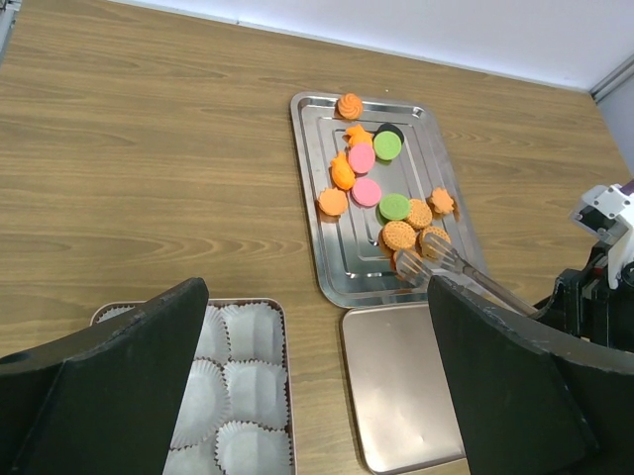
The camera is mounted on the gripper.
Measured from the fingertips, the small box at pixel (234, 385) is 0.27 m away.
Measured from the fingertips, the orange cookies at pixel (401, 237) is 0.39 m away.
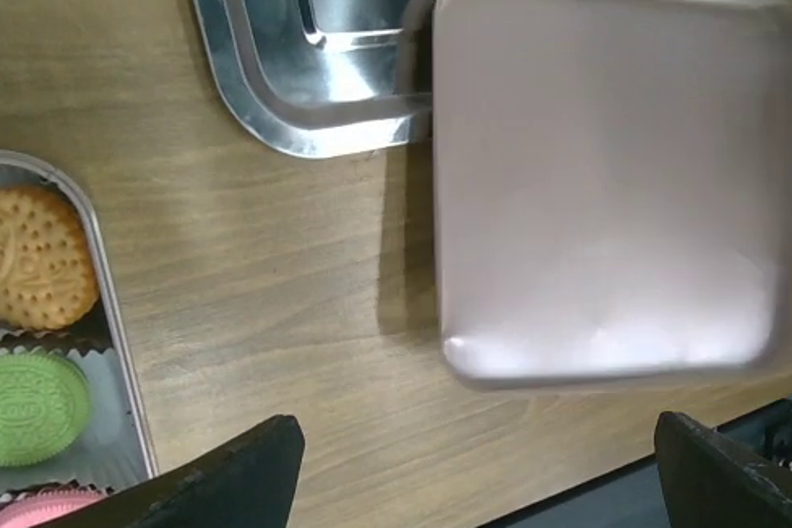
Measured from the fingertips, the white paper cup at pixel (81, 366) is 0.16 m away.
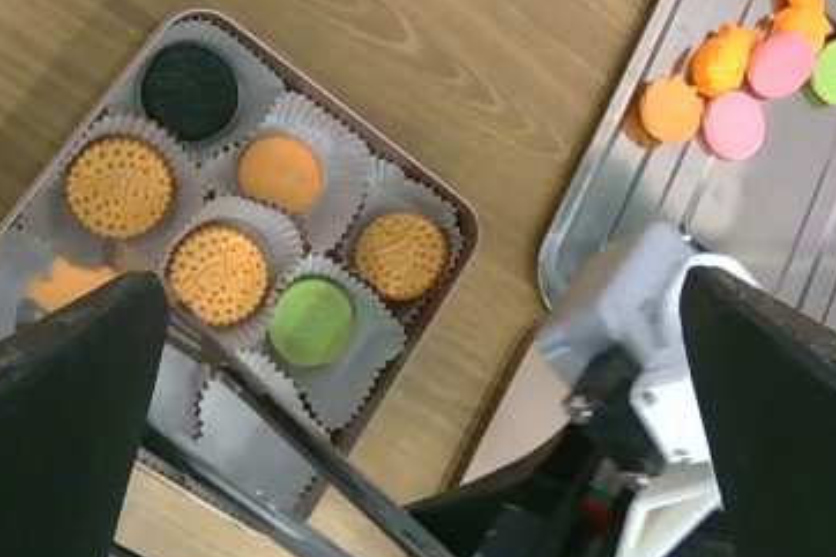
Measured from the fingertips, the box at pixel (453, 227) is 0.32 m away.
